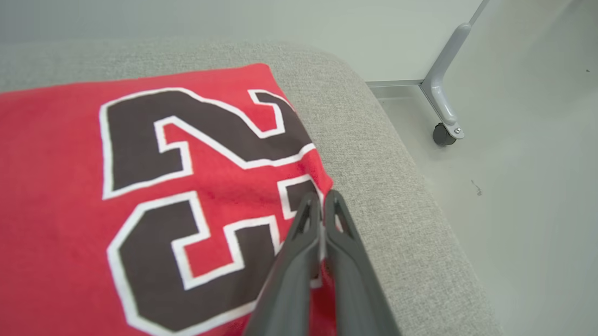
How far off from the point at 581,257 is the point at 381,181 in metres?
0.84

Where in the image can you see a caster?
(441, 131)

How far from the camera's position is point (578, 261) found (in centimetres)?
62.0

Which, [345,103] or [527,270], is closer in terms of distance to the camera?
[345,103]

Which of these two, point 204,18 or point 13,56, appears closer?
point 13,56

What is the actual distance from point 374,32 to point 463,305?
572mm

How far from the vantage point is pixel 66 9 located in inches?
15.82

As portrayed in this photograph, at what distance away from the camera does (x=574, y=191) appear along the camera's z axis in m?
0.74

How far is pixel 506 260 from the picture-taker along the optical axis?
0.60 meters

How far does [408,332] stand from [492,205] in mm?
726

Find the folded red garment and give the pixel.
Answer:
[73,227]

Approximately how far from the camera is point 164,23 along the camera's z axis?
1.498 ft

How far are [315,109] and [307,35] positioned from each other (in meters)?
0.40

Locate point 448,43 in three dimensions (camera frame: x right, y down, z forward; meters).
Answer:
(0.373, -0.310, 0.656)

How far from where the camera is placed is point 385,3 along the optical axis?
525mm

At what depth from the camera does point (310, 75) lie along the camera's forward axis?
0.23 meters

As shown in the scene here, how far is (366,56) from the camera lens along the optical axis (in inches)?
24.59

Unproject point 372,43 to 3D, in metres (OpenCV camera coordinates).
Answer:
(0.163, -0.278, 0.597)

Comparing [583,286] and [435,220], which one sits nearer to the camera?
[435,220]
